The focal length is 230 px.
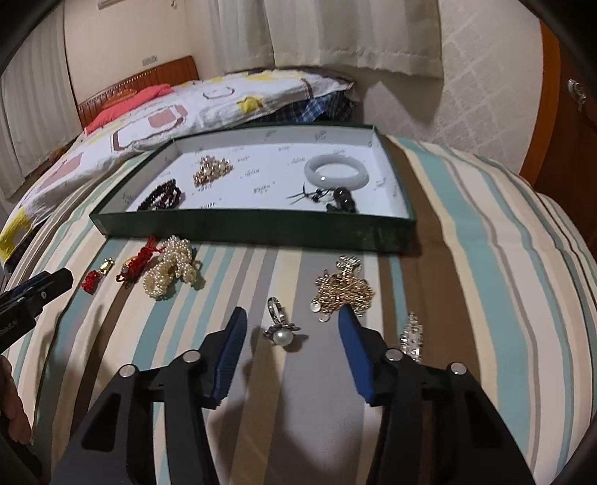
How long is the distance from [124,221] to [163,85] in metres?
2.20

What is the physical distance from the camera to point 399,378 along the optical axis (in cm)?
6.1

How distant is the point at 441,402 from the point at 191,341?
13.8 centimetres

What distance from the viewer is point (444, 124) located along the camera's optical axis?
546 mm

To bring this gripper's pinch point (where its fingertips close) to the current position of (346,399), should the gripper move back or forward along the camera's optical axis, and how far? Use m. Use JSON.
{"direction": "back", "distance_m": 0.028}

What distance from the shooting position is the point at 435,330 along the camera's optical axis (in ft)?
0.39

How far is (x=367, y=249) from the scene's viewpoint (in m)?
0.16

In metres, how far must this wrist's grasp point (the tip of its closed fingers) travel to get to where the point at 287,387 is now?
0.04

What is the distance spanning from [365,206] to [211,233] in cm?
13.8

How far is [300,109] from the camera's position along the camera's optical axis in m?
0.70

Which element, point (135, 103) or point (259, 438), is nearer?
point (259, 438)

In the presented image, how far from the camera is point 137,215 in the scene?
0.17 m

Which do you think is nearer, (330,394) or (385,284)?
(330,394)

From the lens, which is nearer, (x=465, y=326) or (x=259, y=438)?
(x=259, y=438)

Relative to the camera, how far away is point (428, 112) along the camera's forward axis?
0.57 metres

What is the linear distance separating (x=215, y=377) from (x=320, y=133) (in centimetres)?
31.7

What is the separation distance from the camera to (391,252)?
0.16m

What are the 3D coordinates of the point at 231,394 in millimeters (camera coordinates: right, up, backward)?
(-33, -77, -107)

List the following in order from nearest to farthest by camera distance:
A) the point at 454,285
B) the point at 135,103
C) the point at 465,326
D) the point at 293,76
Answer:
1. the point at 465,326
2. the point at 454,285
3. the point at 293,76
4. the point at 135,103

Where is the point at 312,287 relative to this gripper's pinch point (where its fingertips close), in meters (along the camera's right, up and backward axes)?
(0.013, 0.015, -0.020)

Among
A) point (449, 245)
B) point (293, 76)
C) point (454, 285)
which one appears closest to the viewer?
point (454, 285)

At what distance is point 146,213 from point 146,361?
0.12 metres

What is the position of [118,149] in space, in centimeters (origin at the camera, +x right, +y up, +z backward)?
(-48.7, 30.1, -45.6)

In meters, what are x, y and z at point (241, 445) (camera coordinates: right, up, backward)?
(-0.026, -0.099, -0.087)

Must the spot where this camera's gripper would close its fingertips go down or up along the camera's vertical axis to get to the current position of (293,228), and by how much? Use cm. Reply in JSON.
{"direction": "up", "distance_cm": 5.5}

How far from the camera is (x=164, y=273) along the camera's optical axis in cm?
15.3

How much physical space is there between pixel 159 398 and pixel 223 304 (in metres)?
0.09
